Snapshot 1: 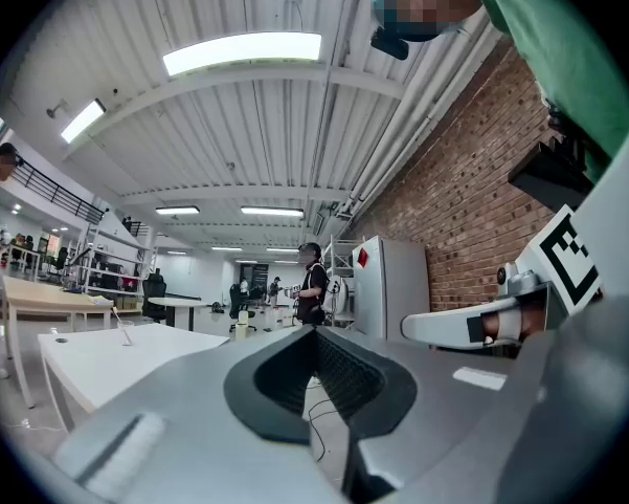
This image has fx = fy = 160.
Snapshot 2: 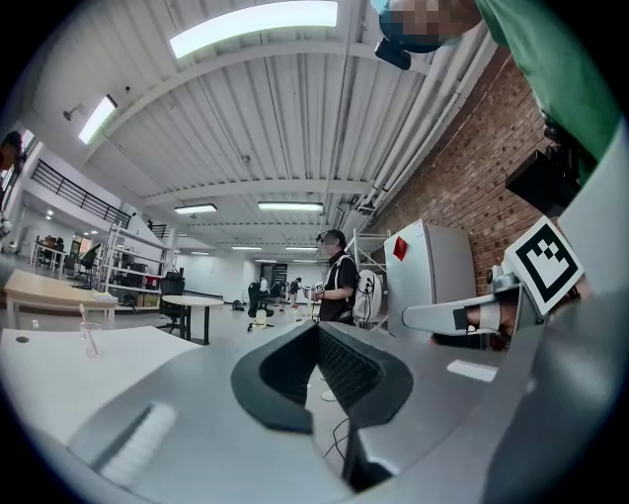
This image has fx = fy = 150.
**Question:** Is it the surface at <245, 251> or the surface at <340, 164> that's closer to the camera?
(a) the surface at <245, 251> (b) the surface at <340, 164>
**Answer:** (b) the surface at <340, 164>

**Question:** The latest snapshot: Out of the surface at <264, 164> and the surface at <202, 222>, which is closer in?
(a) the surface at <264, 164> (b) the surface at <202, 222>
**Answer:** (a) the surface at <264, 164>

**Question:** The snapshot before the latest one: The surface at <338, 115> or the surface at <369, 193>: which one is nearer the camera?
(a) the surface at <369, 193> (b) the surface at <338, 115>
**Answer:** (b) the surface at <338, 115>

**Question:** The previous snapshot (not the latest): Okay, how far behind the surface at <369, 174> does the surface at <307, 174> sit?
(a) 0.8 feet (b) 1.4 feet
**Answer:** (b) 1.4 feet

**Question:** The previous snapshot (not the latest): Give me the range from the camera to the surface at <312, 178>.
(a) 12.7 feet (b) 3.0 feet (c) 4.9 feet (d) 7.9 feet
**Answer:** (d) 7.9 feet

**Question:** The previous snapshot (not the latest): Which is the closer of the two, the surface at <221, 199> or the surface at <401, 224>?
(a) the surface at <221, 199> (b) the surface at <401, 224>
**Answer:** (b) the surface at <401, 224>

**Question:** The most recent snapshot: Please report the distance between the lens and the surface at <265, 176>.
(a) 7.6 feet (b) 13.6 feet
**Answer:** (a) 7.6 feet

